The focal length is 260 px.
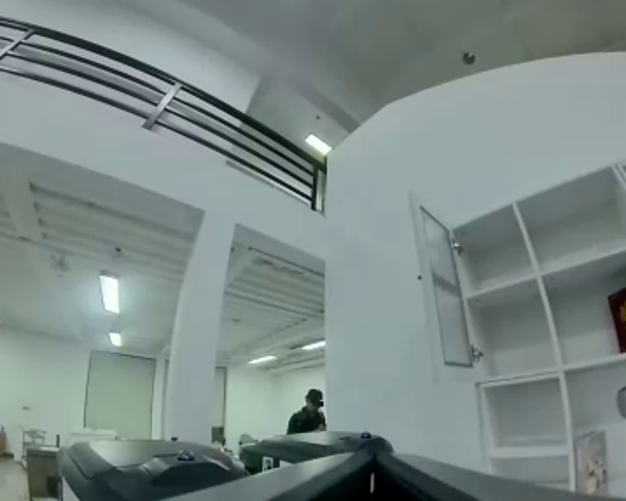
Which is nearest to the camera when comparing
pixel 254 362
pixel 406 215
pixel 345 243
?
pixel 406 215

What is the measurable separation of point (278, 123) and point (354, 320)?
3.51m

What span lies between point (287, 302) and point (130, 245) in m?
1.92

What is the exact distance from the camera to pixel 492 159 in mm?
1288

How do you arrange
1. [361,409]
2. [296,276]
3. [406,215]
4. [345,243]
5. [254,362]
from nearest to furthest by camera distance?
[361,409]
[406,215]
[345,243]
[296,276]
[254,362]

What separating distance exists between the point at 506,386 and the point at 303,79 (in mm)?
4150

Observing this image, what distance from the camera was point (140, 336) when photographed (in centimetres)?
457.1

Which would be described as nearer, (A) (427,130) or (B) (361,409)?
(B) (361,409)

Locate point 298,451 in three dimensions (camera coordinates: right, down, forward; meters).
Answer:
(-0.088, 0.731, 0.803)

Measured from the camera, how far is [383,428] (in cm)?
116.0

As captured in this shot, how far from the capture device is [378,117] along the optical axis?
2.50 meters

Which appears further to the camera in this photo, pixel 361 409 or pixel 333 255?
pixel 333 255

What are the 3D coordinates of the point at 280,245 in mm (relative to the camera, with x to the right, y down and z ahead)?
(-246, -42, 2078)

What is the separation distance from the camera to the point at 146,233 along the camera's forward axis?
234.0 cm

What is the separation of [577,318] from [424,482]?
114.5cm

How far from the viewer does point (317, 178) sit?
2940mm

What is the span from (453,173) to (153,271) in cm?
299.5

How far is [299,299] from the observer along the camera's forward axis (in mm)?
3425

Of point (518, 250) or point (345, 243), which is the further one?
point (345, 243)

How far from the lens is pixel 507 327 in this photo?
34.44 inches

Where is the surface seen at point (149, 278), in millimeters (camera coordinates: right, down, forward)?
(-1892, 240, 2942)

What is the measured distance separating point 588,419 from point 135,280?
155.81 inches

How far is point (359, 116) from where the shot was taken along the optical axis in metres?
3.95
